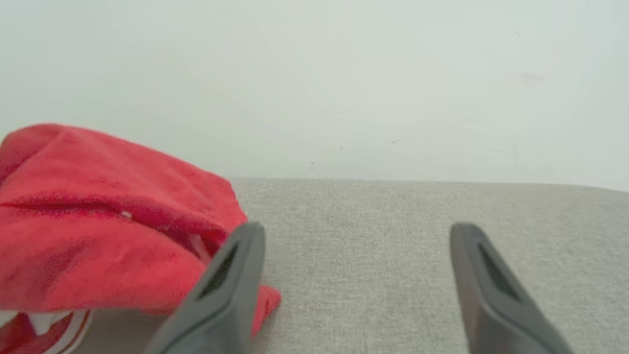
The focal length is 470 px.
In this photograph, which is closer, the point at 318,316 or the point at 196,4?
the point at 318,316

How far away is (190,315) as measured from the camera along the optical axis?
0.274 ft

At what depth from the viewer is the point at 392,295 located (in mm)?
290

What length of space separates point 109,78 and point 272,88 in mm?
201

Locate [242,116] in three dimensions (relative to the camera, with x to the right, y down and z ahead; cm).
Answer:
(-9.0, -7.6, 61.4)

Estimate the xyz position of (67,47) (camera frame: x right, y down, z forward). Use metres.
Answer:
(-0.296, -0.155, 0.595)

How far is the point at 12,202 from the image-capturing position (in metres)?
0.17

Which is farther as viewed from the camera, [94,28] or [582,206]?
[94,28]

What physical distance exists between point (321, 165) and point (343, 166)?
0.03m

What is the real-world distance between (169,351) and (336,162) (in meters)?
0.56

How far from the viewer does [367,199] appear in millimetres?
420

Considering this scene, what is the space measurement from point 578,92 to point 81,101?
2.053ft

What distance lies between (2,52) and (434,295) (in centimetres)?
59.8

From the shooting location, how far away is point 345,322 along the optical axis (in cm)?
26.9

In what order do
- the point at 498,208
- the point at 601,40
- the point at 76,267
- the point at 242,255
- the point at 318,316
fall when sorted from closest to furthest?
the point at 242,255, the point at 76,267, the point at 318,316, the point at 498,208, the point at 601,40

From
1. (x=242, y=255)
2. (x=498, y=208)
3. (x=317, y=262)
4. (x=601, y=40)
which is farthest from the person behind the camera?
(x=601, y=40)

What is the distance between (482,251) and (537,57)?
0.54 meters

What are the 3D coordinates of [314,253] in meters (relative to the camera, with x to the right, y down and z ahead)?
(0.000, 0.054, 0.330)

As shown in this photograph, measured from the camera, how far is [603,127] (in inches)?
22.92

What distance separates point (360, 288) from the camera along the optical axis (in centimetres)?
29.6

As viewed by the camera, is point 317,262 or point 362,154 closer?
point 317,262

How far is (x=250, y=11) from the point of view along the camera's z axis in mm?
562

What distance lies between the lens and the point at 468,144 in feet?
1.99
